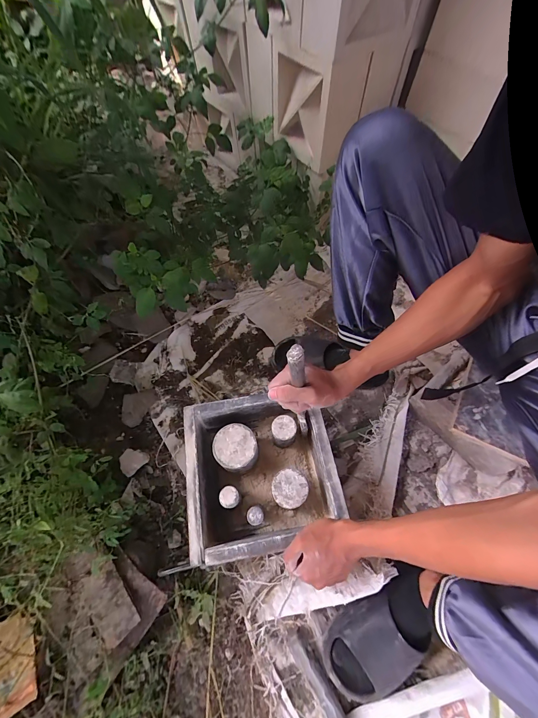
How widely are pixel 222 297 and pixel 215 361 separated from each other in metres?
0.182

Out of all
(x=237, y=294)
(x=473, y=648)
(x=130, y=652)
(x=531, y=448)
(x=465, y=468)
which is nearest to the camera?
(x=473, y=648)

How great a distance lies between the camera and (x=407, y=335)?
0.388 meters

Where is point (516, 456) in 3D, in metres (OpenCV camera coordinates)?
(0.388, 0.153, 0.452)

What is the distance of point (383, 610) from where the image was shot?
1.440ft

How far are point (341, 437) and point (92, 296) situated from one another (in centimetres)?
67.1

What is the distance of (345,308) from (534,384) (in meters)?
0.283

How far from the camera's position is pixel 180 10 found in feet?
3.030

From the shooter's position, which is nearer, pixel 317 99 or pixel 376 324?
pixel 376 324

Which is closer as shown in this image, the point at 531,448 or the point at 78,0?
the point at 531,448

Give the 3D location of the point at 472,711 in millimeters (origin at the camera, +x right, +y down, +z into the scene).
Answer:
(306, 529, 432)

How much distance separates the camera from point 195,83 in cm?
74.5

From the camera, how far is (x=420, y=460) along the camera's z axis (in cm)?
60.6

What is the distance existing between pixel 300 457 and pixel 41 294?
1.789ft

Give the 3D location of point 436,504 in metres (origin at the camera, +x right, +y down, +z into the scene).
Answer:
(0.329, 0.286, 0.566)

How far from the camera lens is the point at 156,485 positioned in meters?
0.578

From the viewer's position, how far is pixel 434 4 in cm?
57.6

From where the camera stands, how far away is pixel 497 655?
10.41 inches

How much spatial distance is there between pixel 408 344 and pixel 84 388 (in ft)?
2.080

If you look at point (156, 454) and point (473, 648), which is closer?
point (473, 648)

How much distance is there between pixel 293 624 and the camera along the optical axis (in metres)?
0.467

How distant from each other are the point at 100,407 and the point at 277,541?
460 millimetres

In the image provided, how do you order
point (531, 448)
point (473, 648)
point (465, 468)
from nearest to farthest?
point (473, 648), point (531, 448), point (465, 468)
